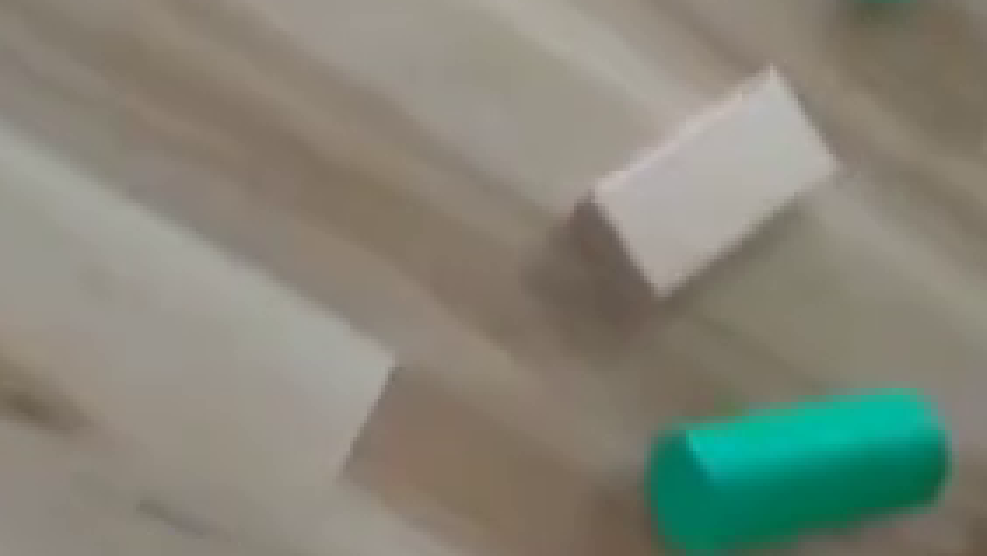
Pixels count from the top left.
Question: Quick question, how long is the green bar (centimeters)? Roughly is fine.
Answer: About 7 centimetres.

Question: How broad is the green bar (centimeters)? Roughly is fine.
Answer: About 3 centimetres.

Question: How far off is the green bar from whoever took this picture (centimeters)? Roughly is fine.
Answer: About 26 centimetres.

